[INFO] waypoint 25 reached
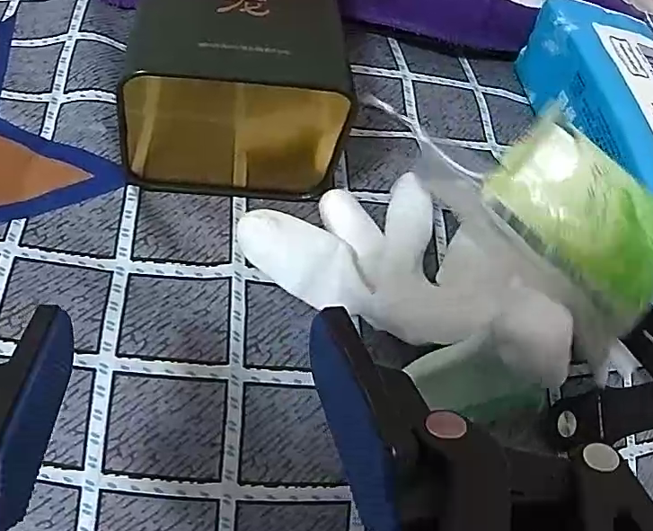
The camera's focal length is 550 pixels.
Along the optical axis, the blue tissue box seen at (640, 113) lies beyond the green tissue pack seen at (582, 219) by 2.0 in.
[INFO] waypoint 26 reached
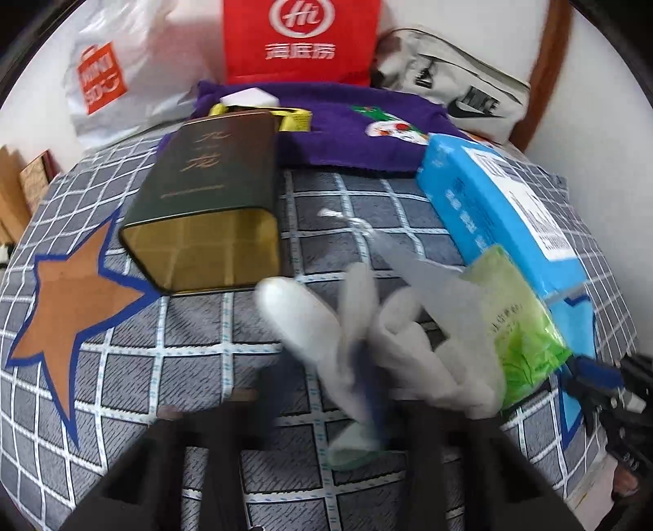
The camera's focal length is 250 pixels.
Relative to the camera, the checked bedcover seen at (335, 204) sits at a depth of 7.2 in.
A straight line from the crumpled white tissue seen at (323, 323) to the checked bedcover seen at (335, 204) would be 4.4 in long.
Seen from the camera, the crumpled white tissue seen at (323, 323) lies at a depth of 4.0 in.
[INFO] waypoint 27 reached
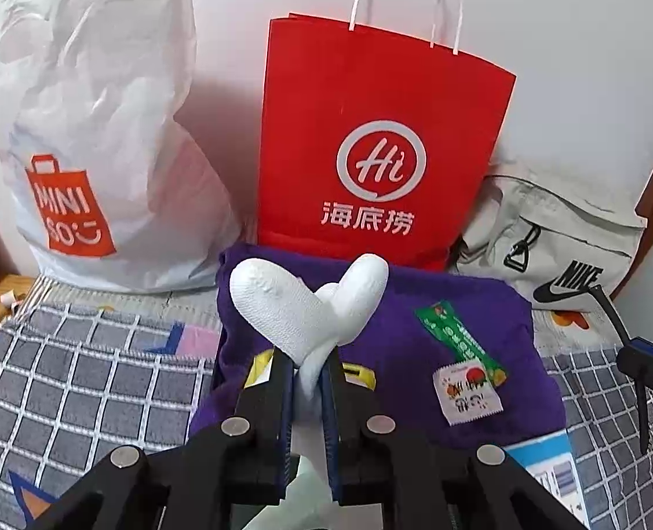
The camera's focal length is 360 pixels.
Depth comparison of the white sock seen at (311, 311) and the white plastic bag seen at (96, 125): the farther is the white plastic bag.
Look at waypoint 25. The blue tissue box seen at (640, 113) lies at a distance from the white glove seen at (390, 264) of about 5.7 in.
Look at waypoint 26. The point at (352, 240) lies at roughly 6.6 in from the camera.
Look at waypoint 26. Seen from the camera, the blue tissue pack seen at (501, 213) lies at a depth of 4.8 in.
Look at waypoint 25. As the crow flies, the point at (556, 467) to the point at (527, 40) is 10.4 in.
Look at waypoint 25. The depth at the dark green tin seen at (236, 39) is 6.7 in.
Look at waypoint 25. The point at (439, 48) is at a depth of 11.5 in.
